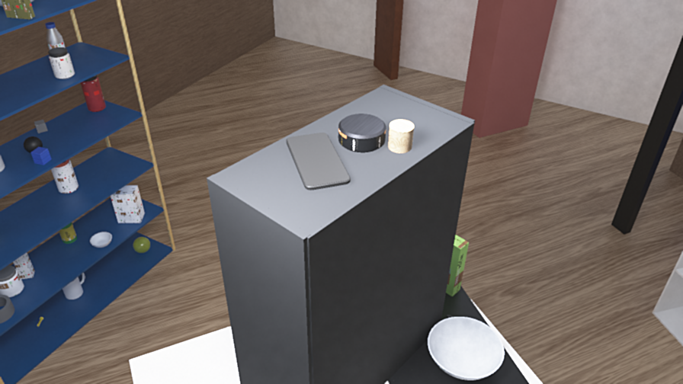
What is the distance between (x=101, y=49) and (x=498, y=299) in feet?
6.307

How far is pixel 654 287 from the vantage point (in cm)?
258.0

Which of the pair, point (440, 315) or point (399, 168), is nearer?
point (399, 168)

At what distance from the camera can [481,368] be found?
134.9cm

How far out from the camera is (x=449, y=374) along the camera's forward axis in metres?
1.303

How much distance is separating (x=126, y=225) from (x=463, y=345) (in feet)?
5.470

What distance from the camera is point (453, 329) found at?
4.631 feet

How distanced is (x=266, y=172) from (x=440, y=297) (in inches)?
24.01

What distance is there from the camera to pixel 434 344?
4.514 ft

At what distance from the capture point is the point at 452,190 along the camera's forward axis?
45.37 inches

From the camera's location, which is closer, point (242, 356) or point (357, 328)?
point (357, 328)

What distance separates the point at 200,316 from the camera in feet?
7.949

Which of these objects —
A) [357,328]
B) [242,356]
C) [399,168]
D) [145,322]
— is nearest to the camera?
[399,168]

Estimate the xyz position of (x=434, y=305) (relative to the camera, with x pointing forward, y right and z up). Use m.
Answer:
(1.353, 0.218, -0.266)

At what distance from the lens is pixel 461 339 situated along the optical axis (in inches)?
55.50

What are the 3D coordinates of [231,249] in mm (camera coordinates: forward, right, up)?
(1002, -192, -100)

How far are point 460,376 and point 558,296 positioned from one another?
1.433 m

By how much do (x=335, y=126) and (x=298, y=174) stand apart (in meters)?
0.169

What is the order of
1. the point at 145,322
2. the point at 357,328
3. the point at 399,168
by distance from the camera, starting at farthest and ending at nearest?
the point at 145,322
the point at 357,328
the point at 399,168

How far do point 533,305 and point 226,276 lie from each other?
5.888 feet

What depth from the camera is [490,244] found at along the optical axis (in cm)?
279.8

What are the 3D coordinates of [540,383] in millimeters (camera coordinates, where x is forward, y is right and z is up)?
(1324, 457, -441)

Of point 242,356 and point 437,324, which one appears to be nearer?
point 242,356
